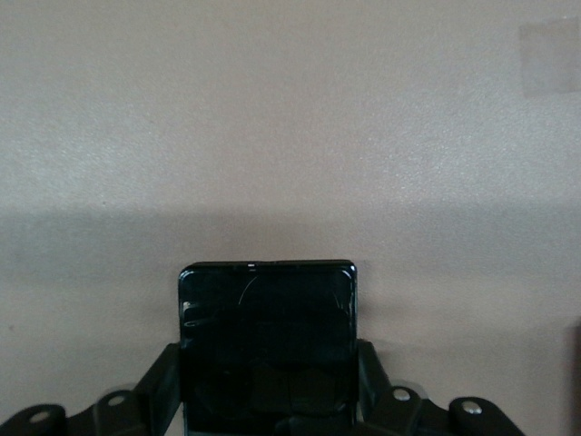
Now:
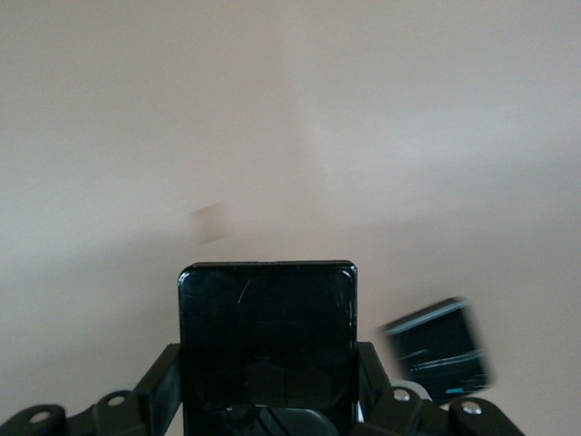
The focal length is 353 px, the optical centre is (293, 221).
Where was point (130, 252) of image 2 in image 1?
[379, 80]
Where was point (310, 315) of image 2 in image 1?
moved
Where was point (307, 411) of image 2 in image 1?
moved
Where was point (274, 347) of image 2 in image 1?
moved
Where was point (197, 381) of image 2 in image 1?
moved
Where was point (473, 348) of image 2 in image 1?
out of view
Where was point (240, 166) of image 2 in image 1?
out of view
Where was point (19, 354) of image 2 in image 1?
[106, 248]
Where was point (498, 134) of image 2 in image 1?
out of view
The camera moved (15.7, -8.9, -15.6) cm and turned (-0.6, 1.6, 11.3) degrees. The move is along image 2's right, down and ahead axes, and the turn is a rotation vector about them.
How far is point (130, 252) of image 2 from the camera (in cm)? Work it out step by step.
Match in image 1: (379, 80)
Lens distortion: small
Without the rotation = (379, 80) rotated by (0.6, -1.6, -11.3) degrees = (340, 63)
Parallax in x = 340 - 130 = 210 px
Pixels from centre = 340 - 293 = 47 px
Depth = (focal length * move right - pixels from centre * move ahead) / parallax = (353 * 15.7 - 47 * (-15.6)) / 210 = (5542.1 - (-733.2)) / 210 = 6275.3 / 210 = 29.9 cm
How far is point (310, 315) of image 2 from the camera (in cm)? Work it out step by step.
Match in image 1: it moved, so can't triangulate
Depth ~ 13.4 cm
